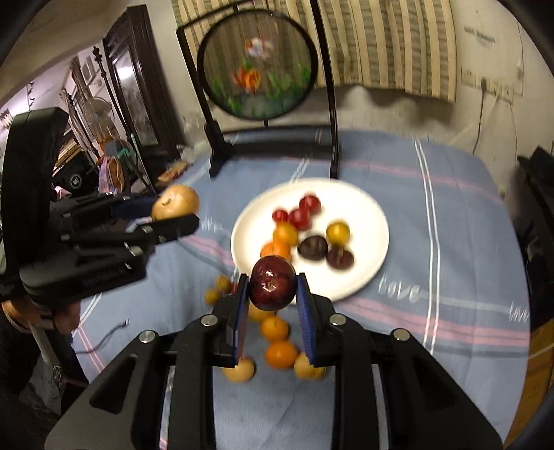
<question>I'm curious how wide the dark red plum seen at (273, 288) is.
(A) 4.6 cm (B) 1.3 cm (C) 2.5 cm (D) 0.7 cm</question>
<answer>C</answer>
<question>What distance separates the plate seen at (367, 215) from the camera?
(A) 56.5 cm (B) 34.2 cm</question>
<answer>B</answer>
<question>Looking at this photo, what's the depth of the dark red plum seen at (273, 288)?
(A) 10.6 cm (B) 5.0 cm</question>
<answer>A</answer>
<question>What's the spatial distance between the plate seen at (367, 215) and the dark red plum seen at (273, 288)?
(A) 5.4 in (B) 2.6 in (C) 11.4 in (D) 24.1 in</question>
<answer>C</answer>
